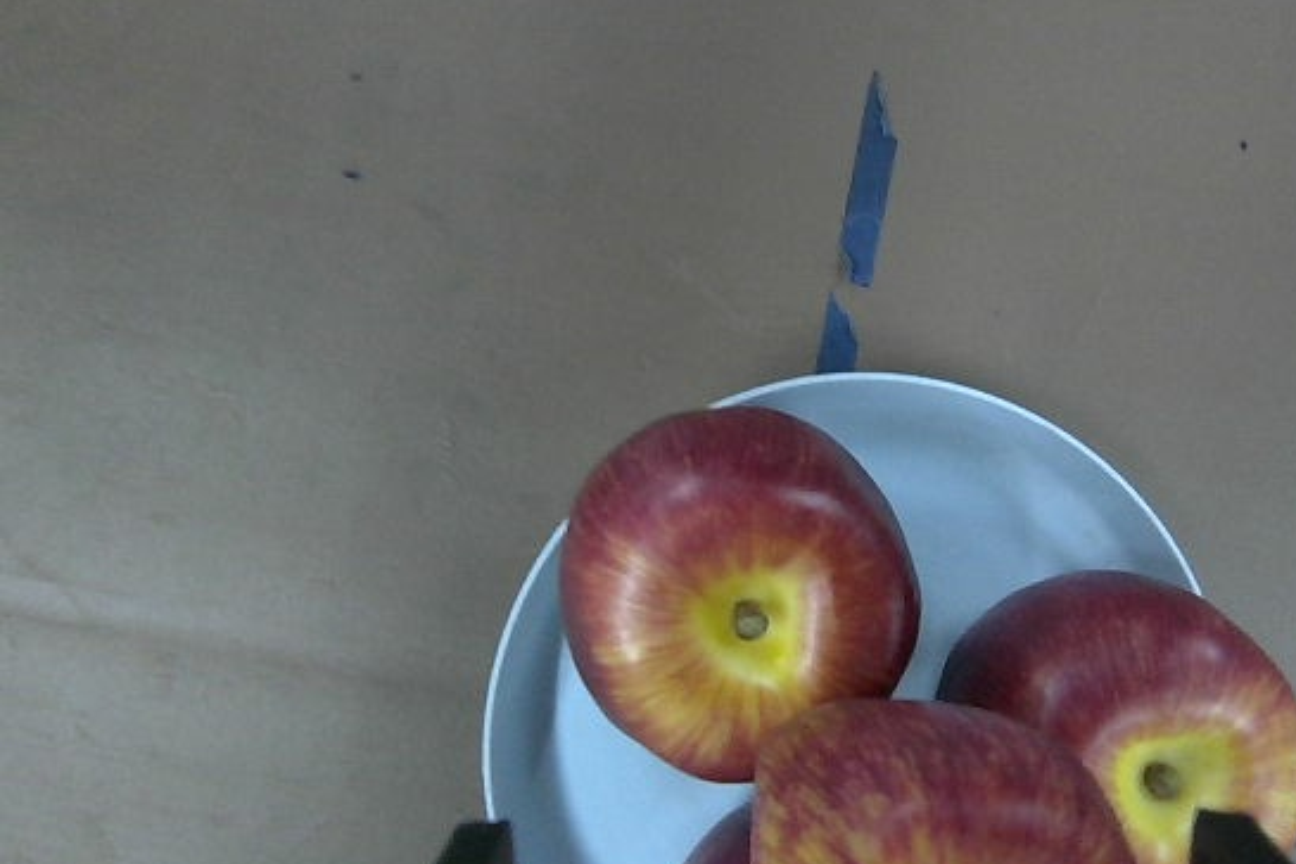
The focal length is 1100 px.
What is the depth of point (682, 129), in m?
0.273
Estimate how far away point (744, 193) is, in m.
0.274
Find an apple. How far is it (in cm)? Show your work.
Position in the image: (737, 563)
Endpoints: (582, 673), (879, 490)
Apparent size = sqrt((879 - 582)**2 + (673 - 490)**2) = 349 px
Actual size ~ 6.8 cm
Distance from the camera = focal length * actual size / apparent size = 1100 * 6.8 / 349 = 21.4 cm
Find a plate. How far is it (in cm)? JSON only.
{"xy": [1005, 502], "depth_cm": 27.6}
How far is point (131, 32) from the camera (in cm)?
26.6
